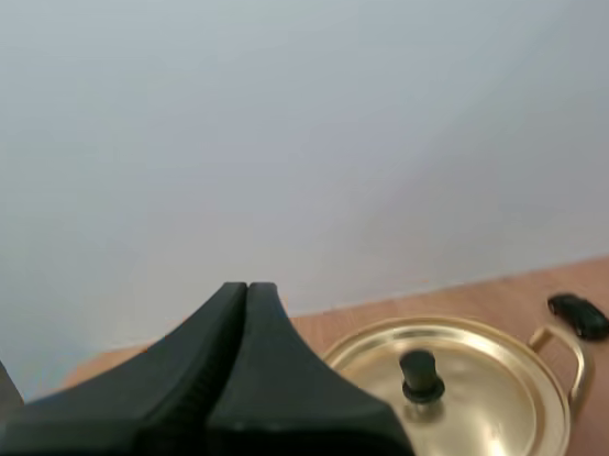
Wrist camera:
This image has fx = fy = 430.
Looking at the black knob, how wide is it? Reply in plain English.
Answer: Around 0.8 inches across.
What size is the black knob along its longest edge? Reply in plain English.
Answer: It measures roughly 1.3 inches.
